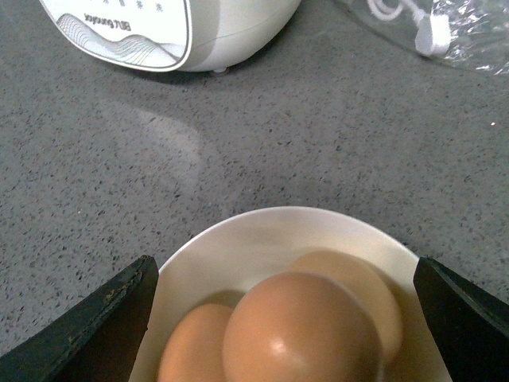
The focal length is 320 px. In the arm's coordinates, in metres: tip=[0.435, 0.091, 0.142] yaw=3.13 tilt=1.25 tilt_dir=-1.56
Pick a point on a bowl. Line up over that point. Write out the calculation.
Bowl: pixel (253, 246)
Spot straight below the gripper: (281, 334)
Error right in the image ≈ -0.011 m
Error up in the image ≈ 0.025 m
Image right, in the arm's axes = (cos(yaw), sin(yaw)) = (cos(3.13), sin(3.13)) = (-1.000, 0.012)
Image up, in the arm's axes = (-sin(yaw), cos(yaw)) = (-0.012, -1.000)
Move = error right × image right + error up × image up = -0.011 × (-1.000, 0.012) + 0.025 × (-0.012, -1.000) = (0.011, -0.025) m
Goal = tip + move = (0.435, 0.091) + (0.011, -0.025) = (0.446, 0.066) m
Distance to move = √(0.011² + (-0.025)²) = 0.027 m
Already lined up (within 0.02 m)? 0.027 ≥ 0.02, so no
